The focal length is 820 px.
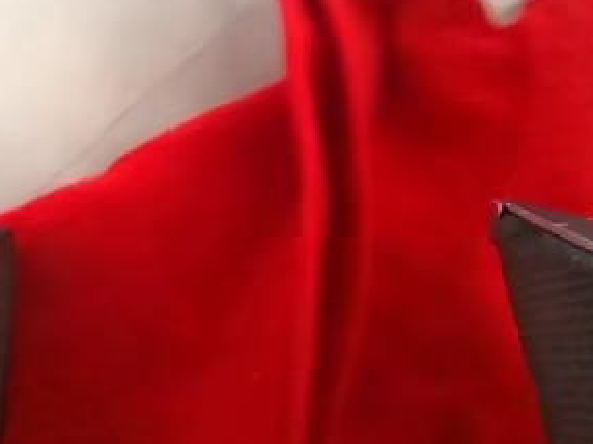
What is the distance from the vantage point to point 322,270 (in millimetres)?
103

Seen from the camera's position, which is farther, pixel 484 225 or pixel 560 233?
pixel 484 225

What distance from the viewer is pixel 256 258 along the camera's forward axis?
0.335 ft

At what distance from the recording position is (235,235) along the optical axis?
0.10m

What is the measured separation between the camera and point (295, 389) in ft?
0.31

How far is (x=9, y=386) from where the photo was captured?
0.298 ft

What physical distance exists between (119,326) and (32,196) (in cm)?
2.9

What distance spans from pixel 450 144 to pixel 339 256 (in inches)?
1.12

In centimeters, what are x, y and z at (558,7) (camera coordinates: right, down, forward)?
(4.4, -3.7, 14.6)

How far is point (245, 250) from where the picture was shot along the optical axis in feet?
0.34

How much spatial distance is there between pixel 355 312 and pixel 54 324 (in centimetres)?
3.6

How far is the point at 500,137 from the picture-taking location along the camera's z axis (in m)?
0.13

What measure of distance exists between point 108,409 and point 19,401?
11 mm

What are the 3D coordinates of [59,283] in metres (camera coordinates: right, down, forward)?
(-0.029, 0.007, 0.097)

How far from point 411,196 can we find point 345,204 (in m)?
0.01

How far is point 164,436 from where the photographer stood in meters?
0.09

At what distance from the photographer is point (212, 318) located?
97 millimetres

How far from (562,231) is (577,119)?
0.05 meters

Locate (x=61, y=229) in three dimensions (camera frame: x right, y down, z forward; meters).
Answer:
(-0.030, 0.001, 0.101)
